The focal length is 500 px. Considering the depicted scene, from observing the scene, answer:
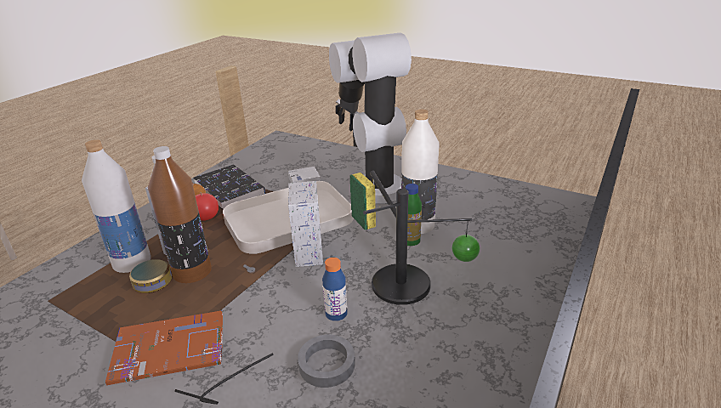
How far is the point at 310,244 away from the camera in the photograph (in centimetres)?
114.5

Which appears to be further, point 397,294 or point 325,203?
point 325,203

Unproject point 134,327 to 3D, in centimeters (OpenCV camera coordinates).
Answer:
(-45.2, 24.8, 100.6)

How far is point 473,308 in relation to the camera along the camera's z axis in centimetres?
104.0

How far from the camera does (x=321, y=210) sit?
138.3 cm

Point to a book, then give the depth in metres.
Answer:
(229,185), 1.480 metres

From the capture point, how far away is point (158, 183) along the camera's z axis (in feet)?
3.333

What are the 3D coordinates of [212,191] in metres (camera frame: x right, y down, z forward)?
(-0.426, -0.036, 1.452)

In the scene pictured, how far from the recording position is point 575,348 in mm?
1924

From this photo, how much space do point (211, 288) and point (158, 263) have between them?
0.140m

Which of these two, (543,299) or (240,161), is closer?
(543,299)

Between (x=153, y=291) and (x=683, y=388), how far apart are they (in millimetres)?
1772

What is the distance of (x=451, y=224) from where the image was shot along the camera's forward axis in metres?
1.311

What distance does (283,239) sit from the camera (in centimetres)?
124.1

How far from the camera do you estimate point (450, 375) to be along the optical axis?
895mm

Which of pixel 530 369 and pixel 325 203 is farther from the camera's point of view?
pixel 325 203

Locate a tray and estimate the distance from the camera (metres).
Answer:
(271, 218), 1.357 metres

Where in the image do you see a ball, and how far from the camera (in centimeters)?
(466, 248), 102.0 centimeters

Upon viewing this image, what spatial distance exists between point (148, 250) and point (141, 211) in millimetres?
253

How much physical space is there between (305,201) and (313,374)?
1.234 ft
